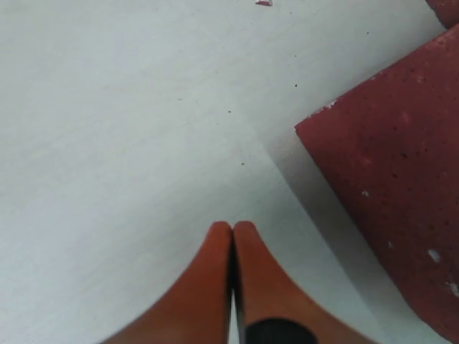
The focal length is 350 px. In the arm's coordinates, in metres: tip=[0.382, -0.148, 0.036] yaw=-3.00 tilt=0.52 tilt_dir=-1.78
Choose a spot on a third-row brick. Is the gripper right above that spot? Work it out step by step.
Third-row brick: at (394, 193)
Spot straight below the gripper: (212, 236)
Offset right in the image ≈ 0.064 m
Offset up in the image ≈ 0.019 m
Image right, in the arm's axes = (cos(yaw), sin(yaw)) = (cos(-3.00), sin(-3.00)) = (-0.990, -0.141)
Image up, in the arm's axes = (-sin(yaw), cos(yaw)) = (0.141, -0.990)
Move = offset right × image right + offset up × image up = 0.064 × (-0.990, -0.141) + 0.019 × (0.141, -0.990) = (-0.061, -0.028) m
Target = tip + move = (0.382, -0.148) + (-0.061, -0.028) = (0.321, -0.176) m
Length of the move = √((-0.061)² + (-0.028)²) = 0.067 m
Lined up (within 0.02 m)? 0.067 ≥ 0.02, so no
